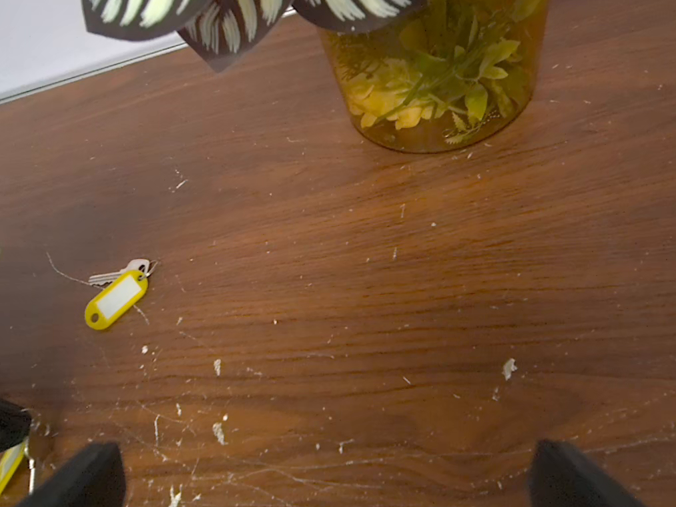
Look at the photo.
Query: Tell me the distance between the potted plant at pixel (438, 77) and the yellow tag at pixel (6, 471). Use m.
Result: 0.345
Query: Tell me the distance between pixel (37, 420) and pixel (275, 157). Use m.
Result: 0.242
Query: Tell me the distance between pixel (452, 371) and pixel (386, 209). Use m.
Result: 0.110
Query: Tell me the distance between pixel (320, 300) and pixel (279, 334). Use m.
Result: 0.032
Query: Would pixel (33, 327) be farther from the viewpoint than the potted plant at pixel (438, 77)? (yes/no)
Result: yes
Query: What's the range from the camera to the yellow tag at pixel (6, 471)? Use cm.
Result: 27.0
